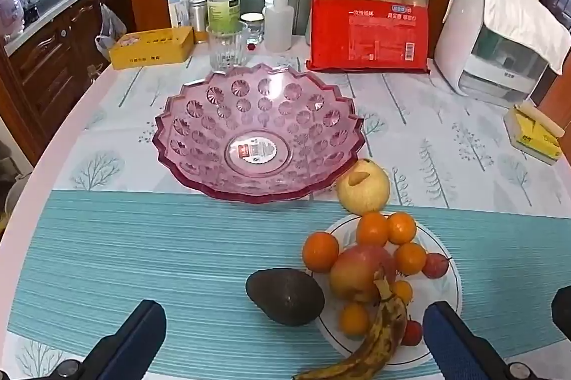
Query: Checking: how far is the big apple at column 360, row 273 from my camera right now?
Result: 28.9 centimetres.
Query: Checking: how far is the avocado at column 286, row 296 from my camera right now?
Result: 28.6 centimetres.
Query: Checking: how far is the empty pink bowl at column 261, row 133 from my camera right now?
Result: 46.4 centimetres.
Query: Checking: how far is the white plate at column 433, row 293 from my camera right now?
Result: 34.7 centimetres.
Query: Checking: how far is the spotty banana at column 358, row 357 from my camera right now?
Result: 27.3 centimetres.
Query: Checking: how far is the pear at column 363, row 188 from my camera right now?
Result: 35.9 centimetres.
